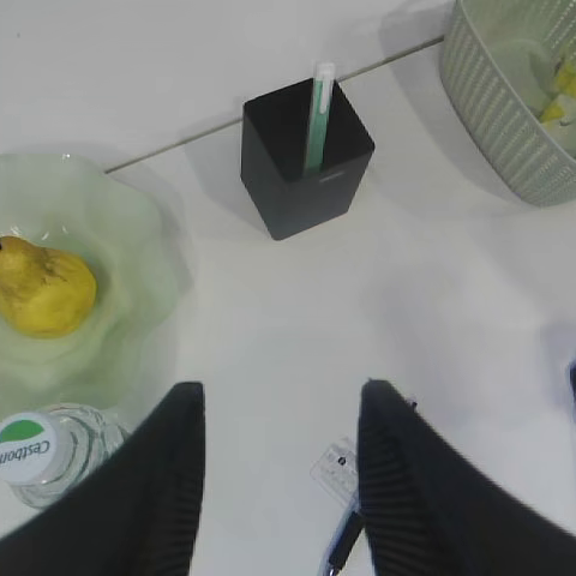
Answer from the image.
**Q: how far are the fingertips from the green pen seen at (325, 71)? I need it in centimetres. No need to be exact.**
36

